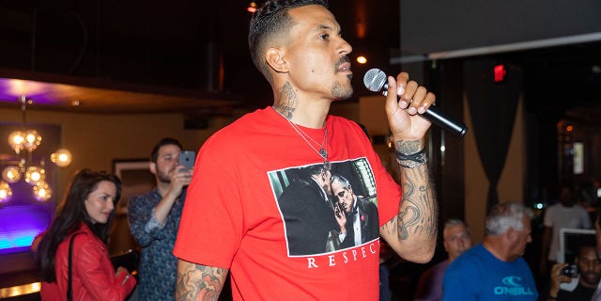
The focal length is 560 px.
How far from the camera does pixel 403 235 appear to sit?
1437mm

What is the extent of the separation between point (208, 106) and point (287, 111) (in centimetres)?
577

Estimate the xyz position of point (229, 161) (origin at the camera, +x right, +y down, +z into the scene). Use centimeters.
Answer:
(-15, 2, 121)

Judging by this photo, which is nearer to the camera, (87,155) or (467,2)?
(467,2)

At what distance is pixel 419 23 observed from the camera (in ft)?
13.8

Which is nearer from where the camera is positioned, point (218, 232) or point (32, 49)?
point (218, 232)

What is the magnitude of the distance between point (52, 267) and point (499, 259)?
7.84ft

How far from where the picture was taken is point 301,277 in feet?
3.92

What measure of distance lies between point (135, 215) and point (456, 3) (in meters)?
2.66

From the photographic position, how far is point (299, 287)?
119cm

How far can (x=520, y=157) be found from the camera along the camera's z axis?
8.15 meters

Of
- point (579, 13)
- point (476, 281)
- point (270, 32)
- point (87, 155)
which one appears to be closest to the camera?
point (270, 32)

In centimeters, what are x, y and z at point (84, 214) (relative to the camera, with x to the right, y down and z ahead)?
(-119, 35, 304)

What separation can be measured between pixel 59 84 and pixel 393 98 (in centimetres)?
408

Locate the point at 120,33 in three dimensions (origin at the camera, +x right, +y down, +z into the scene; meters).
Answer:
(-2.17, -1.41, 6.71)

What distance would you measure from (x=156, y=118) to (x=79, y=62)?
6.82 ft

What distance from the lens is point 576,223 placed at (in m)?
6.43

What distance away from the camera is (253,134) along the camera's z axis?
129cm

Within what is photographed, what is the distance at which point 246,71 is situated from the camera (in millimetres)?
8719

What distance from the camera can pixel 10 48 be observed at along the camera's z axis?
6.28 meters

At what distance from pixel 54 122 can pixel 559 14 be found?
20.5 ft

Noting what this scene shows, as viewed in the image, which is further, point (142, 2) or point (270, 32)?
point (142, 2)

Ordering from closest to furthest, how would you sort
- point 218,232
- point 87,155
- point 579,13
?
point 218,232, point 579,13, point 87,155
